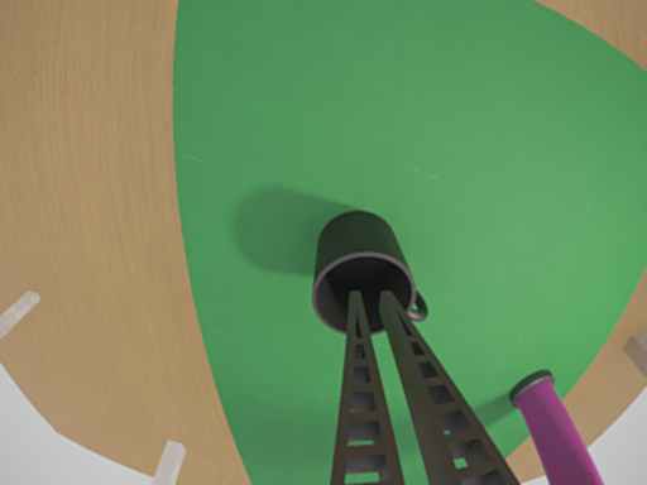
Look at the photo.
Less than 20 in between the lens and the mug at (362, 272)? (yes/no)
yes
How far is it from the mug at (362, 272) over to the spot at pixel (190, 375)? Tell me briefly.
I get 69.4 in.
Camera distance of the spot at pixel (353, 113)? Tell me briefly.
Estimated at 9.1 in.
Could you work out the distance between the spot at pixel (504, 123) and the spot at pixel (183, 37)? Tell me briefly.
About 11.9 in, straight-line.
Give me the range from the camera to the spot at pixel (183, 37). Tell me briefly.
7.9 in from the camera.
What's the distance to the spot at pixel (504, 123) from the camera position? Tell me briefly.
About 8.9 in.
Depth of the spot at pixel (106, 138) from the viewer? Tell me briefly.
That's 38.9 in.
